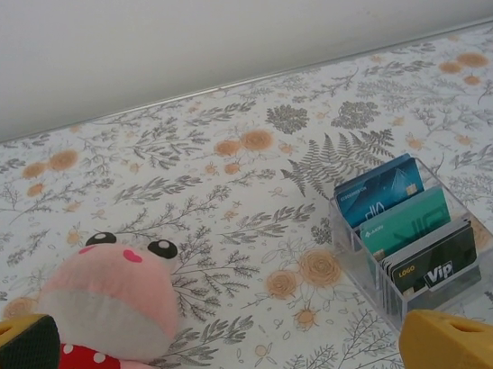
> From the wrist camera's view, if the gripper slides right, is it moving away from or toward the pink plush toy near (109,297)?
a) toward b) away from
b
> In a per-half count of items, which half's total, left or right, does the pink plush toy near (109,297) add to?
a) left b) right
a
